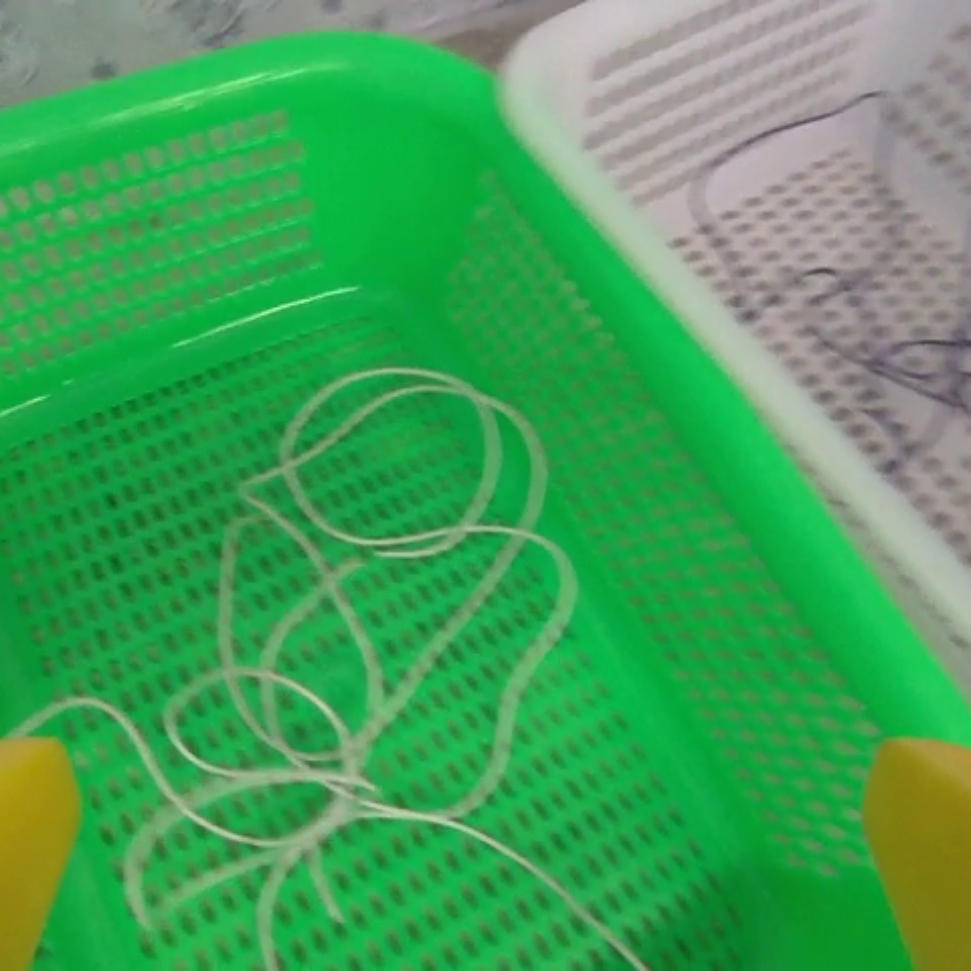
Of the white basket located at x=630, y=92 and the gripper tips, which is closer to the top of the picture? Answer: the white basket located at x=630, y=92
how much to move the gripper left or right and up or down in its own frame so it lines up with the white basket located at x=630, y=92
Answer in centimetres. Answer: 6.1 cm to the right, 7.8 cm up
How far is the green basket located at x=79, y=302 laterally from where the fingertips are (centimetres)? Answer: 14.0 cm to the left
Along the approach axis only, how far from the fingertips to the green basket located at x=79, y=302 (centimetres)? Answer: 21.6 cm
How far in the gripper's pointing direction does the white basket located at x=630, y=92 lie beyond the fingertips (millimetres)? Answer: 265 mm
